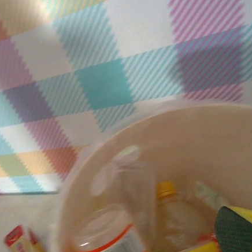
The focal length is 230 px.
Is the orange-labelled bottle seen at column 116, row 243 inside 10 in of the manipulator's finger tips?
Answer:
yes
